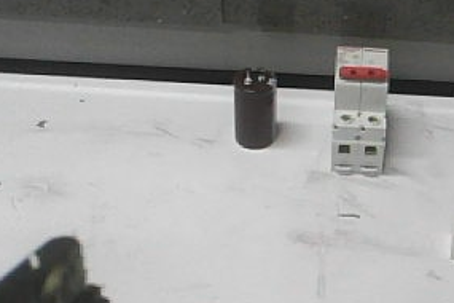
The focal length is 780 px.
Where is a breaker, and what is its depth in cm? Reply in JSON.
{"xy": [362, 67], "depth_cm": 51.5}
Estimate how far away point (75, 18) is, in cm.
59.3
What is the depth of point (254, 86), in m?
0.53
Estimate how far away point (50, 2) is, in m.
0.58
